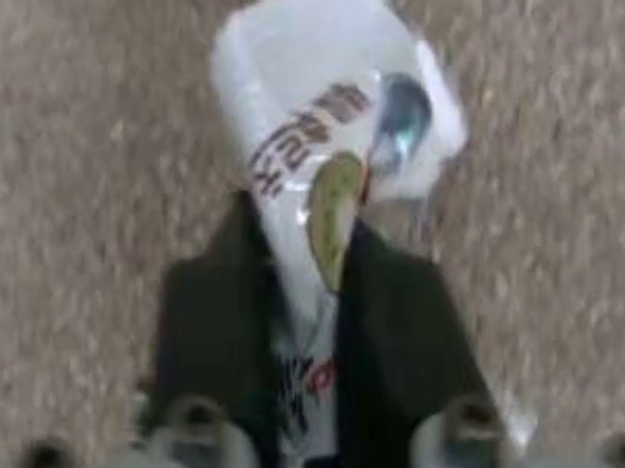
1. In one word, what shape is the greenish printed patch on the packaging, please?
Oval
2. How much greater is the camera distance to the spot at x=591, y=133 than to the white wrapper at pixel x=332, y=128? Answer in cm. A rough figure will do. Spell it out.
three centimetres
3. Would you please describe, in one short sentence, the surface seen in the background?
The background is a speckled, brownish-grey surface.
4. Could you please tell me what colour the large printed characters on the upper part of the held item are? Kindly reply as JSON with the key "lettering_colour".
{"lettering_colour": "brown"}
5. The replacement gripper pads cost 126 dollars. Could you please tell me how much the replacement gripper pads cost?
126 dollars
